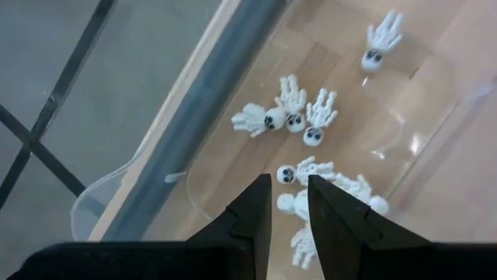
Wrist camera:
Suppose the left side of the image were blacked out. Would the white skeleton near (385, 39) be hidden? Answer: No.
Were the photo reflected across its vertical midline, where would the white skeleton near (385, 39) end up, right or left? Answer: Left.
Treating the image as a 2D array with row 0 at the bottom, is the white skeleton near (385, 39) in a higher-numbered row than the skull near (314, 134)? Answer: Yes.
